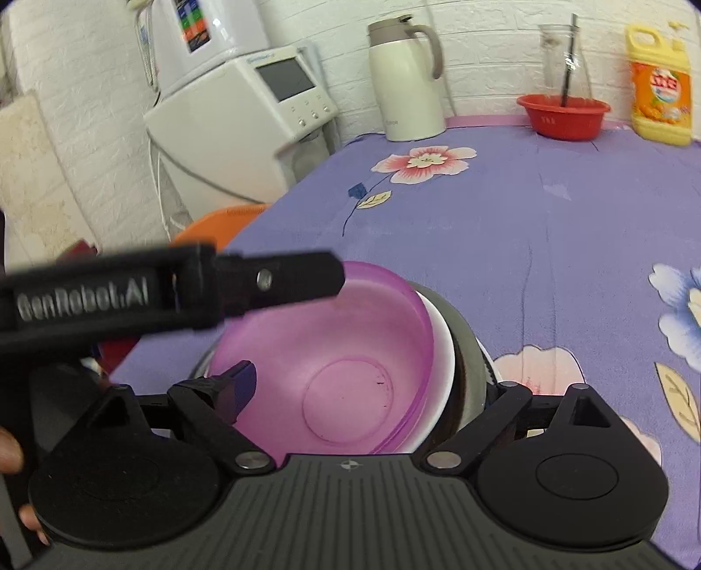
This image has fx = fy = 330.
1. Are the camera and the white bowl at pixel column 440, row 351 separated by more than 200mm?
no
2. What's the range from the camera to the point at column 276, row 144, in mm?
597mm
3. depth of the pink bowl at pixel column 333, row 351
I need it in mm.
150mm
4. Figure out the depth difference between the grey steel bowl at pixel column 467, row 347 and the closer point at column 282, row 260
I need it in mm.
28mm
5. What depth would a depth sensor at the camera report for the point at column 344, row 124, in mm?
749mm
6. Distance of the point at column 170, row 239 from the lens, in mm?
860mm
